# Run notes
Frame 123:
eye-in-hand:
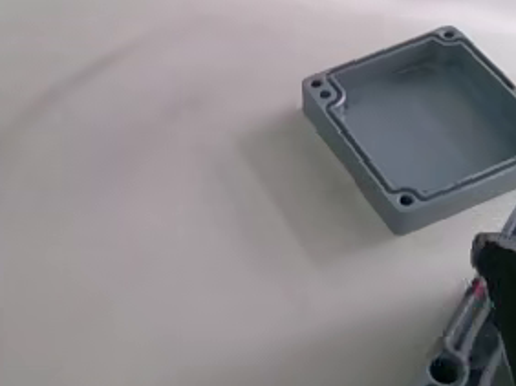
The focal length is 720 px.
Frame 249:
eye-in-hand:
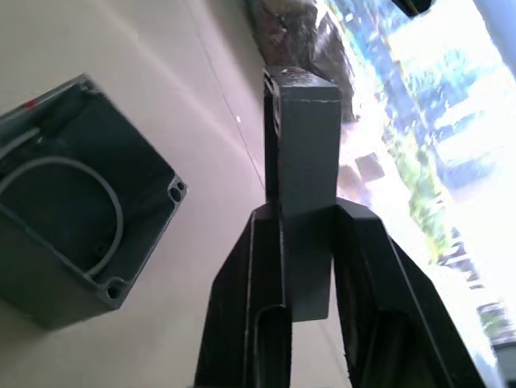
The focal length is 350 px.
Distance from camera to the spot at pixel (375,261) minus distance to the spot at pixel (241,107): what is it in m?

-0.326 m

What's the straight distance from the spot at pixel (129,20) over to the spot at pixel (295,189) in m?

0.253 m

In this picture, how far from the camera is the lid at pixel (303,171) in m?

0.086 m

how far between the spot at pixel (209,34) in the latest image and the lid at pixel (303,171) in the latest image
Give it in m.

0.363 m

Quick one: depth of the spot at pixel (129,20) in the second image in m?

0.268 m

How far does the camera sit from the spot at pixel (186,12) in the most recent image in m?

0.367 m

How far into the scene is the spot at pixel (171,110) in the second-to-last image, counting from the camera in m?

0.306 m

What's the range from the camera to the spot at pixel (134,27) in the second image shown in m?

0.270 m

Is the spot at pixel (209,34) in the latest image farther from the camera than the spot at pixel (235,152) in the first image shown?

yes

